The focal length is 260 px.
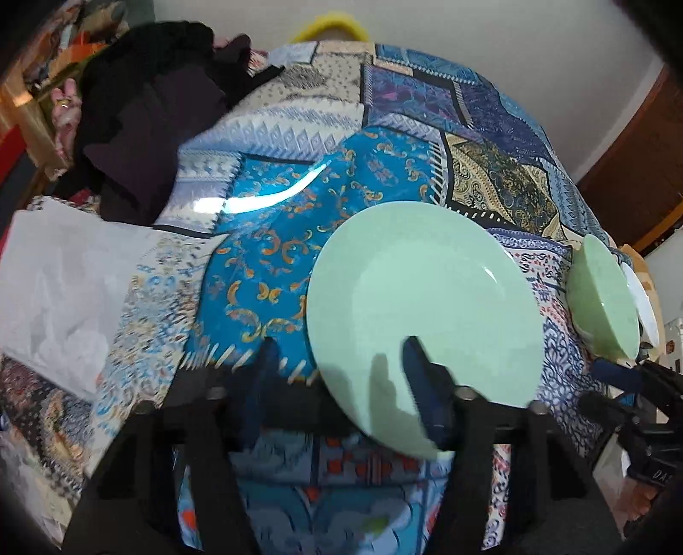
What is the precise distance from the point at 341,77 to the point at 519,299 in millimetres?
469

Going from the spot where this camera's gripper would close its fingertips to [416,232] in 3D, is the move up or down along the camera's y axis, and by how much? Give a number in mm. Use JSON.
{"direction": "up", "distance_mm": 68}

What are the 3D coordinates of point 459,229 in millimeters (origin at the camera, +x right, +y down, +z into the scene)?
(97, -39, 199)

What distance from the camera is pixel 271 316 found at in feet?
0.483

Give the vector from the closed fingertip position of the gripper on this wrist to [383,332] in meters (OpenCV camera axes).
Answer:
(0.025, 0.000, 0.026)

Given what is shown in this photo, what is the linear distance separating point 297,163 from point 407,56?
0.437 metres

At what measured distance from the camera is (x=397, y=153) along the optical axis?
243 millimetres

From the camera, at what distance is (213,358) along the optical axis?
0.128 meters

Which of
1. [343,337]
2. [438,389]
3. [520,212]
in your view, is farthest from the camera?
[520,212]

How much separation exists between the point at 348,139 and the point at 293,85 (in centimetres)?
23.9

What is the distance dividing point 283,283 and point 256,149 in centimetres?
21.1

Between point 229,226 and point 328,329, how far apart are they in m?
0.179

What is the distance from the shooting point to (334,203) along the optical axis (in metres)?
0.199

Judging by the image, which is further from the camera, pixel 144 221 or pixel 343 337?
pixel 144 221

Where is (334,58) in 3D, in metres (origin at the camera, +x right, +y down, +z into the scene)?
(-0.015, -0.449, 0.405)

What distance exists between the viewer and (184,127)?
25.9cm

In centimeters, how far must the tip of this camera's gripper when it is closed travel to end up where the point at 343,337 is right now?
1.5

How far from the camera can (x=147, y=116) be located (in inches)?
8.77

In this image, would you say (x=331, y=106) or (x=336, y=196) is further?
(x=331, y=106)

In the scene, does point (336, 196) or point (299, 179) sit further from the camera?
point (299, 179)

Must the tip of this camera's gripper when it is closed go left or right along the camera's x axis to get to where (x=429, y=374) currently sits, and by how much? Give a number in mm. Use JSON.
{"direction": "right", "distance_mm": 32}

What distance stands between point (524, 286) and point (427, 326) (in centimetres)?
10.4

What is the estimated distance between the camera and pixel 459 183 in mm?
238

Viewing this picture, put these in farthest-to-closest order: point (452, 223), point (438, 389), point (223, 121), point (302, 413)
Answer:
point (223, 121)
point (452, 223)
point (302, 413)
point (438, 389)

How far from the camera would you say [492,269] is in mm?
194

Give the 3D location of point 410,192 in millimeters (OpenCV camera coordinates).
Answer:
(62, -75, 224)

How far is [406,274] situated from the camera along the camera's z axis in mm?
180
